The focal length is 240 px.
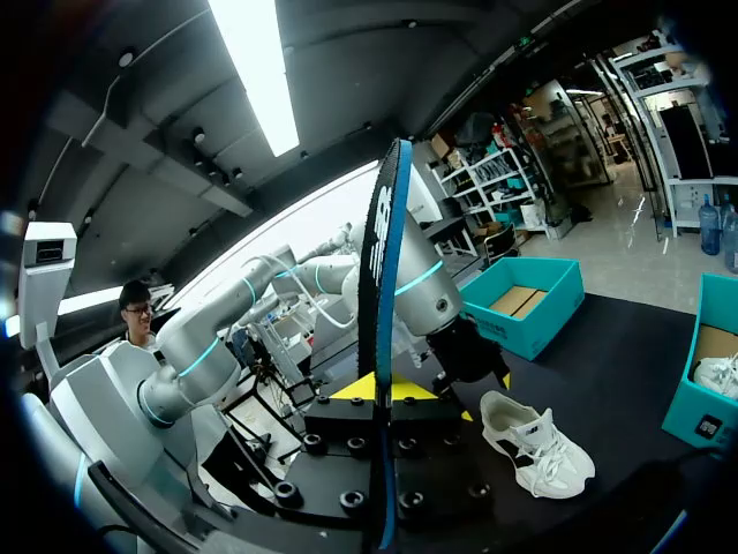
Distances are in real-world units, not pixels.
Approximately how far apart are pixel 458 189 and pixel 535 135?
7.612ft

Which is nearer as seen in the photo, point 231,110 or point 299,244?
point 231,110

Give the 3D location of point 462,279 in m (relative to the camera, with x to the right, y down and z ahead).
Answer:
(0.498, -0.028, 1.494)

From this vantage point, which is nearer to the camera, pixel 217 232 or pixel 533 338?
pixel 533 338

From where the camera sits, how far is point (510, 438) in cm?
33.6

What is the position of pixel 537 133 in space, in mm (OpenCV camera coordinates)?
(2156, -2126, 2416)

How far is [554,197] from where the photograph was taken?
2.539 m

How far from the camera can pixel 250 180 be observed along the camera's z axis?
381.0cm

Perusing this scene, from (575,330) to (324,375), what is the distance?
1.281m

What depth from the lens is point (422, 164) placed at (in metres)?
4.788

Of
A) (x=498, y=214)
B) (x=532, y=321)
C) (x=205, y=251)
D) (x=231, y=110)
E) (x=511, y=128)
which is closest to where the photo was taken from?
(x=532, y=321)

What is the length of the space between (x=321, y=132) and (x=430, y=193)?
257.5 centimetres

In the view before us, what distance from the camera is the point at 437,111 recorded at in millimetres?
3680

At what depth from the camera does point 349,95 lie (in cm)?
298.0

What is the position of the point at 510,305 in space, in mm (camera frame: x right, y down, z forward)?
(463, 77, 811)

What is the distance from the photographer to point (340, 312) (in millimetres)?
2182

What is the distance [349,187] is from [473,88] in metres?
3.111

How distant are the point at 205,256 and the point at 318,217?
264.7 cm

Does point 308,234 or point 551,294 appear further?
point 308,234

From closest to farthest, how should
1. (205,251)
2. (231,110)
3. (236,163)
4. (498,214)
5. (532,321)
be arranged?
(532,321) → (231,110) → (236,163) → (498,214) → (205,251)

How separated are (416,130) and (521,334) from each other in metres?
5.155

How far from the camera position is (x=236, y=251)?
13.988 ft

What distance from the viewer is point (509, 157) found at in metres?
2.778
